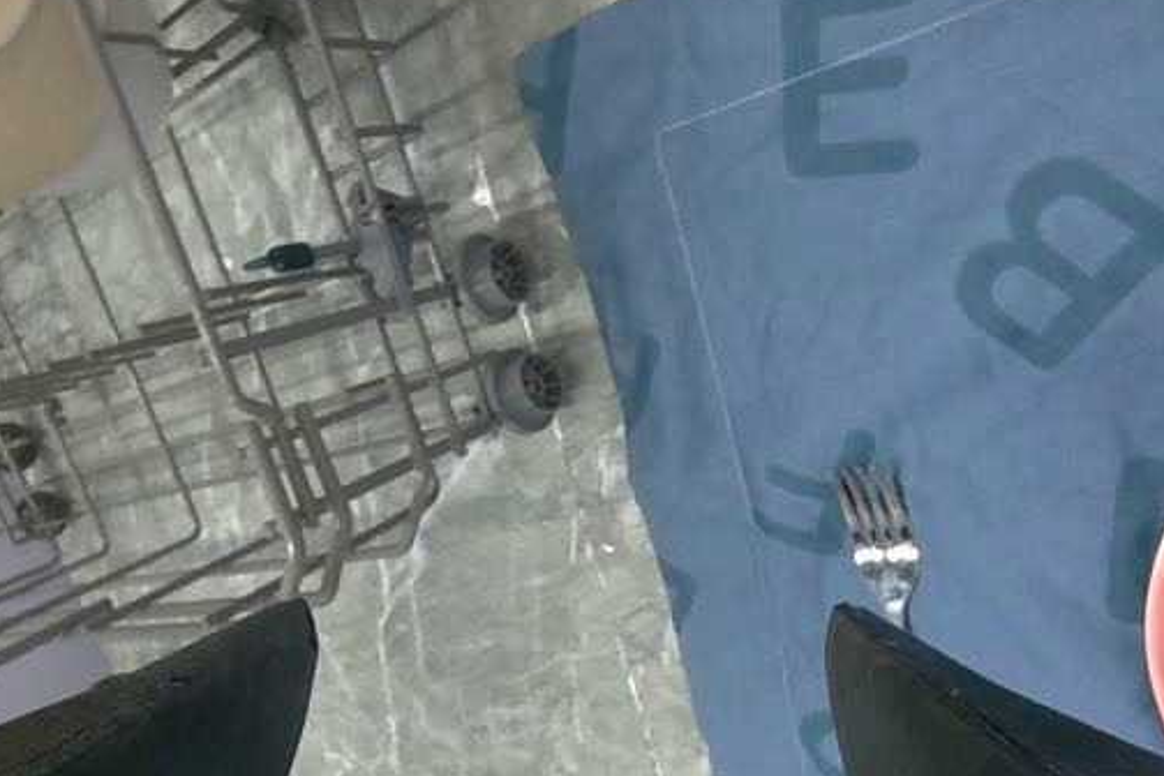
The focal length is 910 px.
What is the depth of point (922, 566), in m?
0.328
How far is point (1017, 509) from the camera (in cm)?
30.2
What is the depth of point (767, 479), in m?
0.347
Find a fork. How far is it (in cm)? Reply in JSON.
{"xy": [874, 511], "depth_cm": 32.9}
